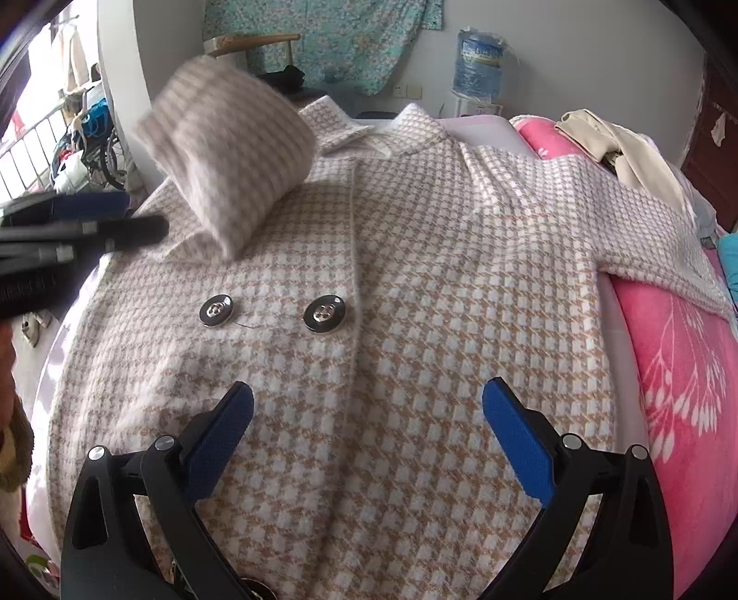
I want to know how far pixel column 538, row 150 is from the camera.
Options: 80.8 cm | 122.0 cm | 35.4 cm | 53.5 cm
35.4 cm
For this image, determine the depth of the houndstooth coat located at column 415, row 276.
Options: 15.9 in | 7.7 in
7.7 in
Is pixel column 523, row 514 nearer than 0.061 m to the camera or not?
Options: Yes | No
No
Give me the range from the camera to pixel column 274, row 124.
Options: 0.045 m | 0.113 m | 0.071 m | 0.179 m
0.179 m
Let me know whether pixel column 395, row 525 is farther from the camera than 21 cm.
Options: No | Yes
No
